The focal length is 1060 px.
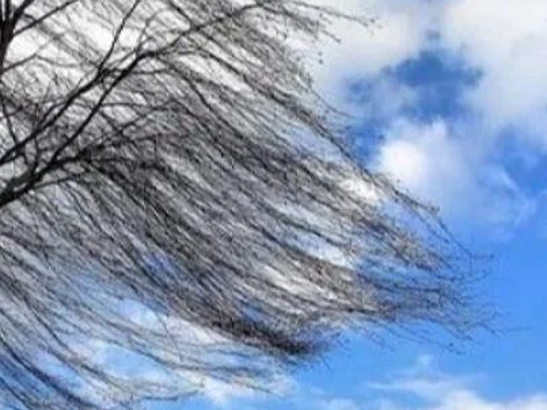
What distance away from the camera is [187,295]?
218 inches

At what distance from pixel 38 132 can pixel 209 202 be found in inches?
43.1

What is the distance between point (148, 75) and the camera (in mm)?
5984

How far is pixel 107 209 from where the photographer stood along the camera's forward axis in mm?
5743

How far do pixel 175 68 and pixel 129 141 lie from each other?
517 millimetres

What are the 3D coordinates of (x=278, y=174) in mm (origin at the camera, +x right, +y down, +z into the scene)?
(23, -157, 5607)

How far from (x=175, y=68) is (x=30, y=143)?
924 mm

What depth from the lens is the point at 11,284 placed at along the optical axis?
5.98 meters

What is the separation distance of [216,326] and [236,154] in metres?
0.92

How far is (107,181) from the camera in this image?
5.76 metres

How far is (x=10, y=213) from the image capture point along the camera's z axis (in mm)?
6074

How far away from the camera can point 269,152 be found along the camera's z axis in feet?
18.6

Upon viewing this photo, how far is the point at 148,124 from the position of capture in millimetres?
5790

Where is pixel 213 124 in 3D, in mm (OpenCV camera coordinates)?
(-327, -430, 5747)

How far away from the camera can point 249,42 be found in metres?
6.04

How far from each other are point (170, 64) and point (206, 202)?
0.87 m

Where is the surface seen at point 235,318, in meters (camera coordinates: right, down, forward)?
(-0.20, 0.59, 5.49)
